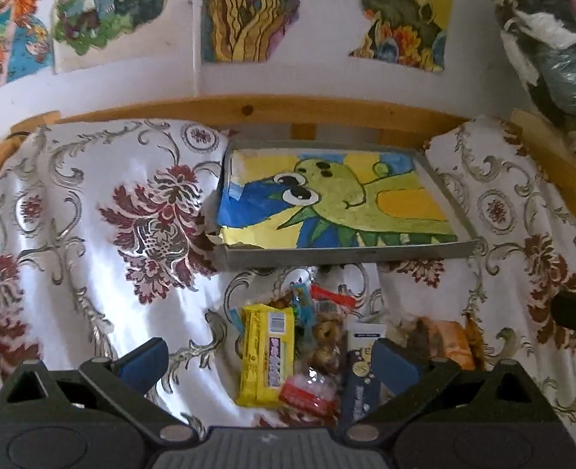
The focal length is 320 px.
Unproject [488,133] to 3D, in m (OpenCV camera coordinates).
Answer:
(0.387, -0.204, 0.504)

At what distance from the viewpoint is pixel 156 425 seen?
5.6 cm

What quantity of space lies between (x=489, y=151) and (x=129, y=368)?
61.8 cm

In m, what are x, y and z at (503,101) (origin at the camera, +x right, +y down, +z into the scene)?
(0.582, -0.371, 0.658)

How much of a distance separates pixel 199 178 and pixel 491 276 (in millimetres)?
455

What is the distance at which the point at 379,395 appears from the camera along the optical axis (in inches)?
10.91

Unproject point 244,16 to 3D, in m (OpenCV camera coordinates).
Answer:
(-0.076, -0.422, 0.501)

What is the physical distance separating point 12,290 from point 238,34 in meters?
0.560

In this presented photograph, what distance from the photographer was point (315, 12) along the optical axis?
0.517 meters

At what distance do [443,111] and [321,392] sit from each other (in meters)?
0.690

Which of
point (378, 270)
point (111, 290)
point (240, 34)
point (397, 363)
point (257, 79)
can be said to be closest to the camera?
point (397, 363)

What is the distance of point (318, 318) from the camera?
33.6cm

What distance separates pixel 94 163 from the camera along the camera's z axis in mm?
355

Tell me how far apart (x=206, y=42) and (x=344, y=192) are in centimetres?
38.8

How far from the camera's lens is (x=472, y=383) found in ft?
0.249

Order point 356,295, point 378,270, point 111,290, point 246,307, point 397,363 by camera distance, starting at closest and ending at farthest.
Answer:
point 397,363, point 111,290, point 246,307, point 356,295, point 378,270

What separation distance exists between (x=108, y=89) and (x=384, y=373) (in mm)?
663

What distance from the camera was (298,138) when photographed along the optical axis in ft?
1.953

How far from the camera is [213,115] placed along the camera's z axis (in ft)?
1.768

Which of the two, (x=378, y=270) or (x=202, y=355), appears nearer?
(x=202, y=355)

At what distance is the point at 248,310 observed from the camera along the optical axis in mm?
325

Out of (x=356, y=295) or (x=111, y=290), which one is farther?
(x=356, y=295)

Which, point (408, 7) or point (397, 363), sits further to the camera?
point (408, 7)
